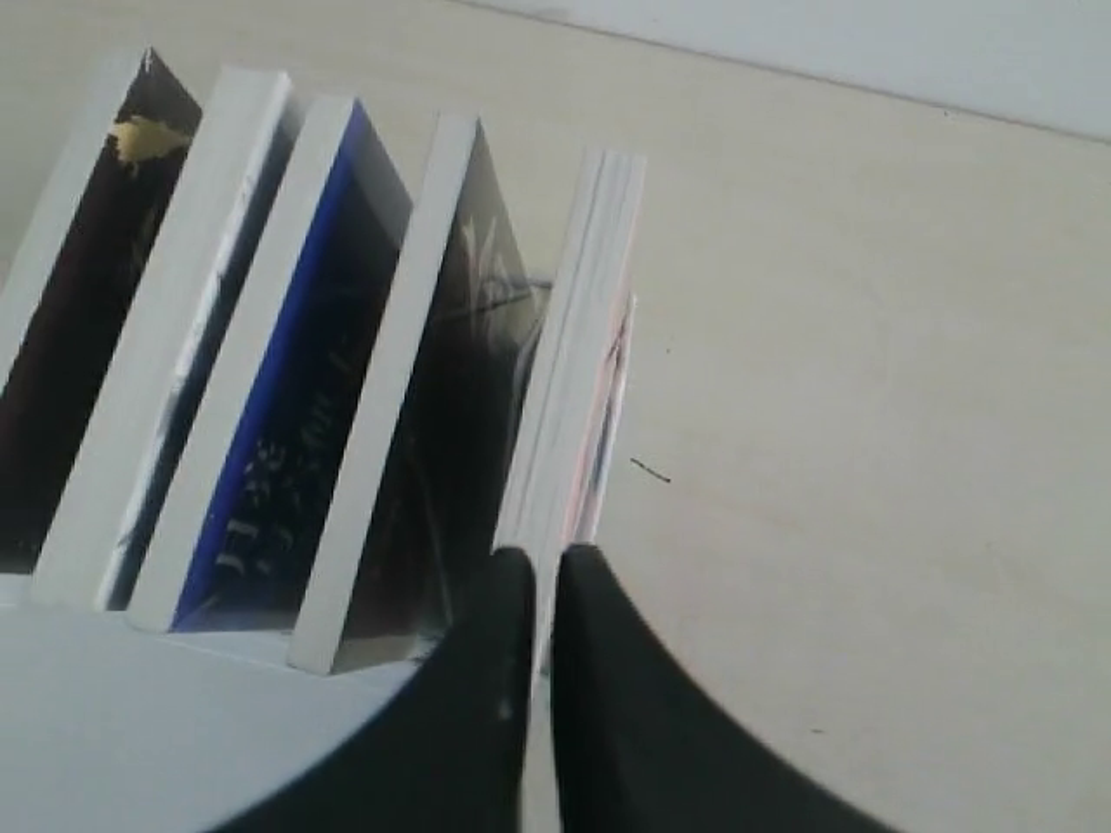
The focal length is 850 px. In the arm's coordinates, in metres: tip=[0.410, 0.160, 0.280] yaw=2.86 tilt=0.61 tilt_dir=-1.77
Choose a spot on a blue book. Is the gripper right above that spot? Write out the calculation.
Blue book: pixel (287, 408)
Where the gripper would land: (575, 598)
Error right in the image ≈ -0.076 m
Error up in the image ≈ 0.050 m
Image right, in the arm's axes = (cos(yaw), sin(yaw)) = (cos(2.86), sin(2.86)) = (-0.961, 0.278)
Image up, in the arm's axes = (-sin(yaw), cos(yaw)) = (-0.278, -0.961)
Move = error right * image right + error up * image up = -0.076 * (-0.961, 0.278) + 0.050 * (-0.278, -0.961) = (0.059, -0.069) m
New position = tip + move = (0.410, 0.160) + (0.059, -0.069) = (0.469, 0.091) m
Length of the move = sqrt(0.059^2 + (-0.069)^2) = 0.091 m
Lined up (within 0.02 m)? 0.091 >= 0.02, so no
